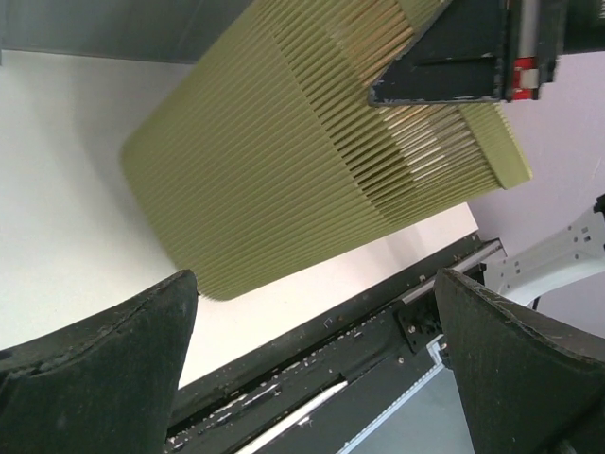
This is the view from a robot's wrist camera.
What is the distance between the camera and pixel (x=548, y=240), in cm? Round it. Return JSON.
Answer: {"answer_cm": 45}
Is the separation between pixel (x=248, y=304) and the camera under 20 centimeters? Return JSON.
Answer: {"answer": false}
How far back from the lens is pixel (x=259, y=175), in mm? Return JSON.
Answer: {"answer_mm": 323}
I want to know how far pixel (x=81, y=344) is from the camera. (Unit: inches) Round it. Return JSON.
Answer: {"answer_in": 3}
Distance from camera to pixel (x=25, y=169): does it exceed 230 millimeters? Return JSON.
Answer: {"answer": true}
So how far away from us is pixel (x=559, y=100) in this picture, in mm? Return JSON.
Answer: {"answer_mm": 733}
